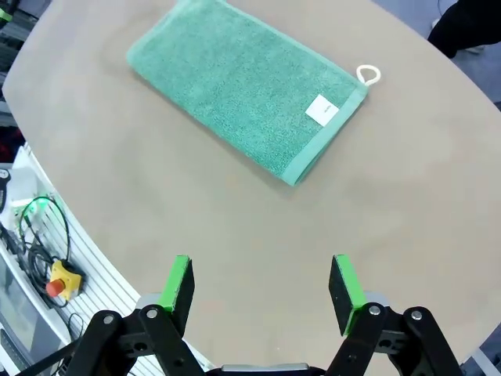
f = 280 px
The estimated distance from the small white sewn label at (321, 110) to the mint green towel at (244, 78) is 11.6cm.
The true width of the small white sewn label is 3.3cm.
The picture puts the mint green towel at a depth of 37.8cm.
The z-distance from the camera to the small white sewn label is 35.7cm.
